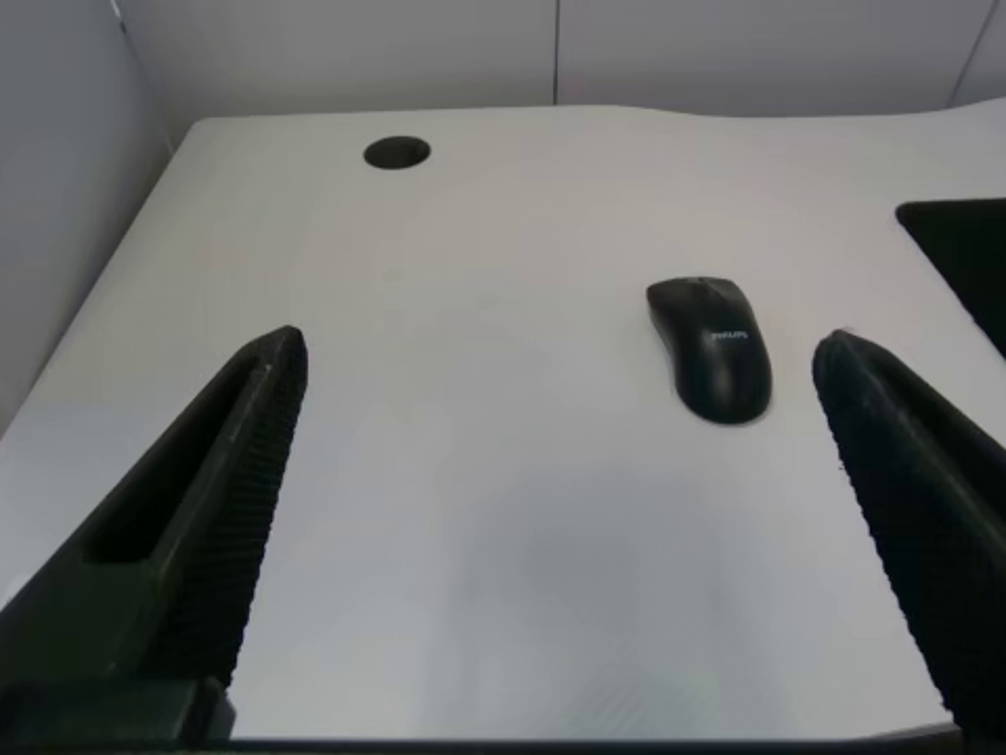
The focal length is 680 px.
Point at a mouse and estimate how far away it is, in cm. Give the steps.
Pixel: (701, 311)
Edges: (673, 362), (760, 332)
Size in pixels = √((760 - 673)² + (362 - 332)²) = 92 px
Physical size ≈ 5.1 cm
Depth = focal length · physical size / size in pixels = 680 · 5.1 / 92 = 37.7 cm
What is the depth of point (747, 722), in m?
0.27
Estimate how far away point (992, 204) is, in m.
0.53
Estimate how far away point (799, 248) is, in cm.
49.4
